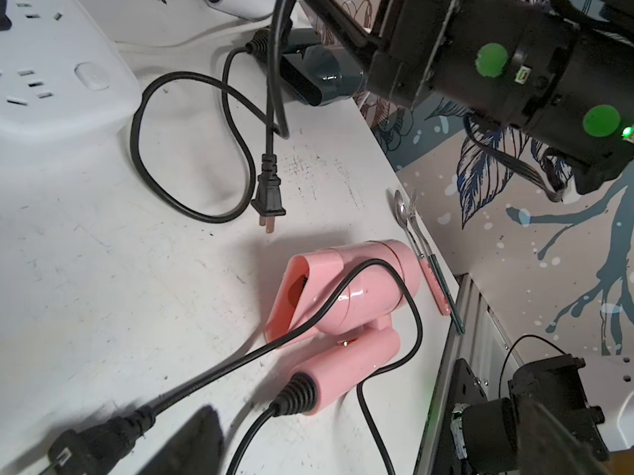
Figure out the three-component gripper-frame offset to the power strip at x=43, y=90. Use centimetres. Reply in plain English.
Move the gripper 16.6 cm to the left, 4.9 cm up and 13.8 cm forward.

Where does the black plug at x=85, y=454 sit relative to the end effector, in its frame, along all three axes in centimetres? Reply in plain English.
Move 11.7 cm to the left, 6.9 cm down and 3.5 cm forward.

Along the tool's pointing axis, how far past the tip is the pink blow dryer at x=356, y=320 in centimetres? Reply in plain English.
Roughly 16.9 cm.

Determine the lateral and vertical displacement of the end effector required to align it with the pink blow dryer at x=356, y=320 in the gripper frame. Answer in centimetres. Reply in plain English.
To center the pink blow dryer at x=356, y=320 on the tool axis, the gripper moves 0.9 cm to the left and 12.4 cm down.

